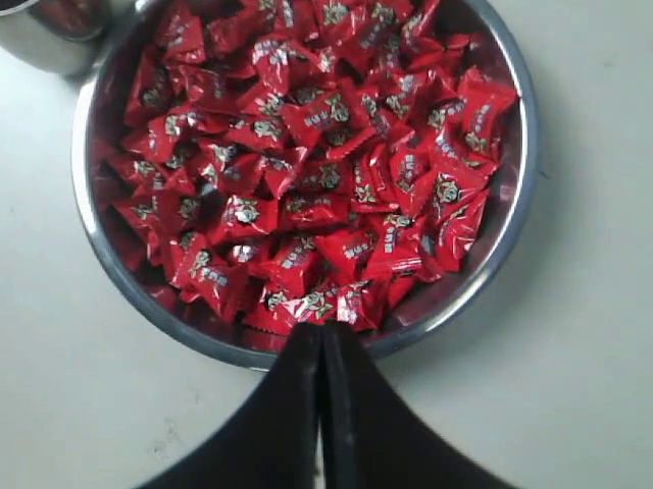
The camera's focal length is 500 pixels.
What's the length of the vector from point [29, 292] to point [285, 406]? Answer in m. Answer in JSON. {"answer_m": 0.263}
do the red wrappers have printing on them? Yes, there are pale characters and a small design printed on them.
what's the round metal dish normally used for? It's normally used for holding or serving food and other small items.
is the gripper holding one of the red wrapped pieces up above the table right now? No, the gripper isn't holding up any of the red pieces.
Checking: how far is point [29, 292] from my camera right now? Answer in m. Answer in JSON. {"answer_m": 0.287}
